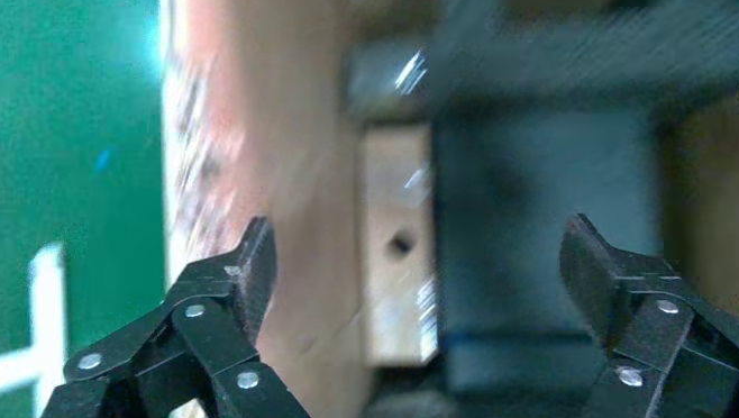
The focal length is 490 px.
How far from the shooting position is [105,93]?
435 millimetres

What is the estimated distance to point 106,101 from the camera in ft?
1.429

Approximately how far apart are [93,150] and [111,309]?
143 millimetres

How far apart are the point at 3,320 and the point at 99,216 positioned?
0.142 meters

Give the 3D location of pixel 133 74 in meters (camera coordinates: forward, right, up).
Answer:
(0.430, -0.205, 0.117)

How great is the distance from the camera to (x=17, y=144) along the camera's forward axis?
1.489 ft

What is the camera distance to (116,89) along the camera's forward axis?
43.3 centimetres

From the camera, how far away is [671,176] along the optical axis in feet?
1.162

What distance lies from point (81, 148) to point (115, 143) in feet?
0.110

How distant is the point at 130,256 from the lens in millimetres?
439

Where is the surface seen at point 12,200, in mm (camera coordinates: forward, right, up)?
(458, -328, 8)

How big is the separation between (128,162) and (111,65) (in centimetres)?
8.5

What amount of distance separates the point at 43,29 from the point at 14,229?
18.3cm

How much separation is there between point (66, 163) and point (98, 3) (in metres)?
0.143

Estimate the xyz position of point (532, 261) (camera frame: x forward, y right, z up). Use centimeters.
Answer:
(37.9, 12.8, -4.1)

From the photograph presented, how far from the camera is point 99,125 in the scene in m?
0.438

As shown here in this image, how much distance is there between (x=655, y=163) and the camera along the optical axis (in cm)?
35.6

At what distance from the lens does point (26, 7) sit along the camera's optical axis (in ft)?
1.441
